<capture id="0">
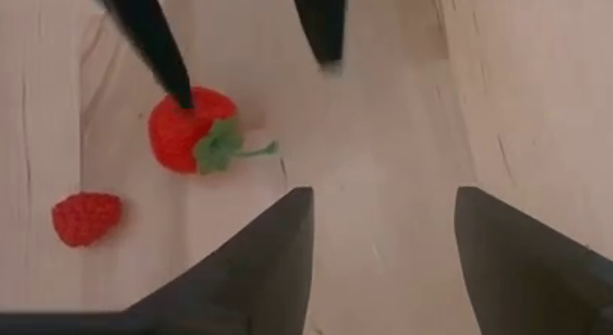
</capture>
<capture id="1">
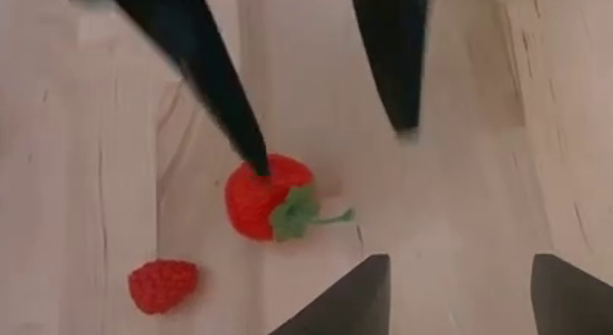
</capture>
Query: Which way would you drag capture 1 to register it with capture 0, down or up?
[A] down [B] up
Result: B
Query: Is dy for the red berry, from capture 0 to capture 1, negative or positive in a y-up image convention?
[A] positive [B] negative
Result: B
